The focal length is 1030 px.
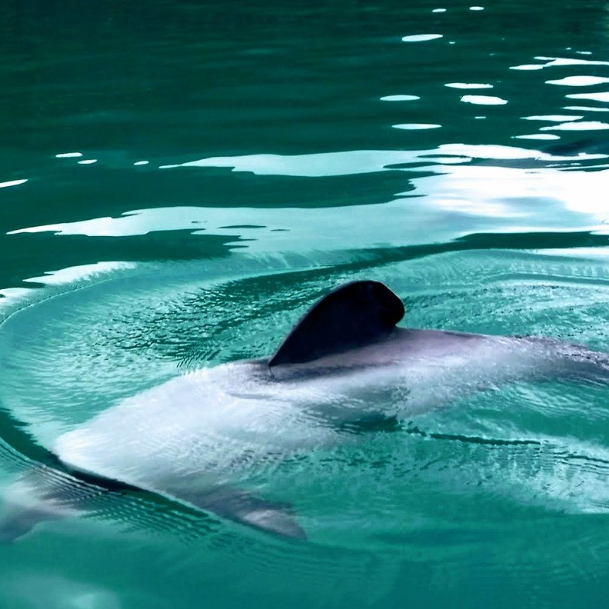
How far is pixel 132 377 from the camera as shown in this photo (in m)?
4.71

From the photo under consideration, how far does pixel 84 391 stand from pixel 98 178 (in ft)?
13.1

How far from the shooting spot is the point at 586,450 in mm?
4182

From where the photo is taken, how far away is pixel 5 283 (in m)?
6.03

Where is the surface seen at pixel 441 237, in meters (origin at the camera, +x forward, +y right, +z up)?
(6.81, 0.90, 0.44)

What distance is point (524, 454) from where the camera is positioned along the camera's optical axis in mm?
4152

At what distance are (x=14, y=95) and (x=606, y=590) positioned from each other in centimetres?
997

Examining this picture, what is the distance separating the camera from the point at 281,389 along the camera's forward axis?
170 inches

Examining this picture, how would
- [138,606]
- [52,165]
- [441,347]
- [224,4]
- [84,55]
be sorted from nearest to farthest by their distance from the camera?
1. [138,606]
2. [441,347]
3. [52,165]
4. [84,55]
5. [224,4]

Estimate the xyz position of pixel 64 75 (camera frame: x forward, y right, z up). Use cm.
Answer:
(1295, -304, 290)

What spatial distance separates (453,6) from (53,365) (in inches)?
686

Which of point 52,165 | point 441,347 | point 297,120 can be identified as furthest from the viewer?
point 297,120

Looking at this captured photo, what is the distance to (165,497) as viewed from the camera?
384 centimetres

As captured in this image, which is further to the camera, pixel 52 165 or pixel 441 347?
pixel 52 165

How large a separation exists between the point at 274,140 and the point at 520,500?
6142mm

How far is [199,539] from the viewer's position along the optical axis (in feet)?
12.0

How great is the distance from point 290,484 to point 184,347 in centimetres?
132

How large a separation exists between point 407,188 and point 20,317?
11.5 ft

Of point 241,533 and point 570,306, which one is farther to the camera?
point 570,306

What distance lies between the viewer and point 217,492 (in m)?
3.85

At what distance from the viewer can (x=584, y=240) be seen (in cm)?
672

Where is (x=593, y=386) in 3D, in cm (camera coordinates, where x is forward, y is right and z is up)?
(458, 127, -36)

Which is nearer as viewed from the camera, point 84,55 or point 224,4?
point 84,55
